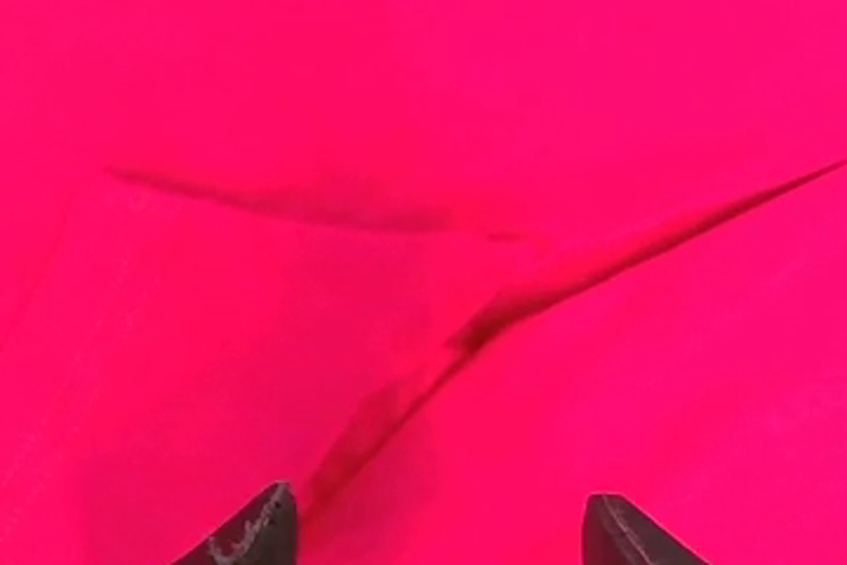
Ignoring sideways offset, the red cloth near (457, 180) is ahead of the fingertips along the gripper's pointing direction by three inches.
